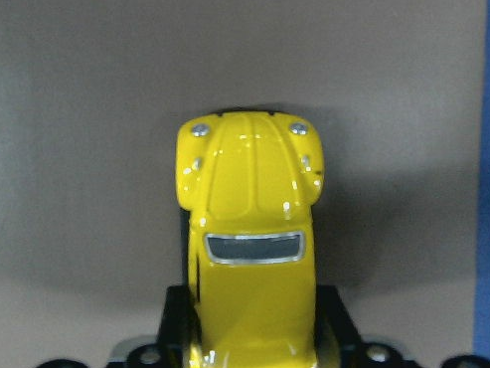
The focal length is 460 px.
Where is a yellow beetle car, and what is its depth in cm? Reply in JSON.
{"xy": [249, 166], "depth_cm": 14.0}
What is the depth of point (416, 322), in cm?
18.2
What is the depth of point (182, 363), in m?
0.110
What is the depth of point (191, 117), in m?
0.168
